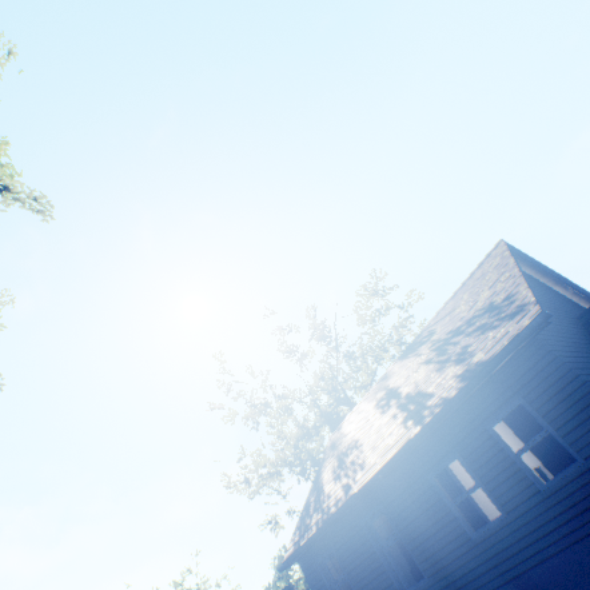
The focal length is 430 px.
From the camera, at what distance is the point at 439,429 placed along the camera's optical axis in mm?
10258

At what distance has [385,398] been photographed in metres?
15.2

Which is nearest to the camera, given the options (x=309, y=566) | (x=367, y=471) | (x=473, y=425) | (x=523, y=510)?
(x=523, y=510)

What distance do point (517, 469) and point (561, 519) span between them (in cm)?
113

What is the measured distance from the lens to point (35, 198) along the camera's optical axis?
36.8 feet

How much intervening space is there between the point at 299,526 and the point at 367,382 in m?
15.4

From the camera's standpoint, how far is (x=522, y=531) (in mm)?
8595

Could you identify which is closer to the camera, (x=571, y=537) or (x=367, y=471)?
(x=571, y=537)

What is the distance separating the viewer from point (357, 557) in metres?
11.6

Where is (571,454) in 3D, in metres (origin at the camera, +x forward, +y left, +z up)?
(8.20, -5.30, -3.13)

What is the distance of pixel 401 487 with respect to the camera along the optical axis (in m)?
10.8

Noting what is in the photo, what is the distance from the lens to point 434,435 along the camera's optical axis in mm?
10336

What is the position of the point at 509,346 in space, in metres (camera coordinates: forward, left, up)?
(8.93, -4.38, -1.13)

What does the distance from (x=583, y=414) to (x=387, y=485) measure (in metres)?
5.08

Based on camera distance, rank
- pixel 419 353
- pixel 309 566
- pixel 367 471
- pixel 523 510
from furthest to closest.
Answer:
pixel 419 353
pixel 309 566
pixel 367 471
pixel 523 510

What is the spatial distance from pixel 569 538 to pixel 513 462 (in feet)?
5.21

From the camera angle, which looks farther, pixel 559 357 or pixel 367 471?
pixel 367 471

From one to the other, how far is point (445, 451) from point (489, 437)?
3.81 ft

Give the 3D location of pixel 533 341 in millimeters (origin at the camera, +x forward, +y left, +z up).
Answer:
(9020, -4902, -1029)

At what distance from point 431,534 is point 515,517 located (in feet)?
7.15

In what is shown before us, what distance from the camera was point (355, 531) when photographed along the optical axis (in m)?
11.7

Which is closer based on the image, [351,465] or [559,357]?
[559,357]

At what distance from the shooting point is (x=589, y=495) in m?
7.89
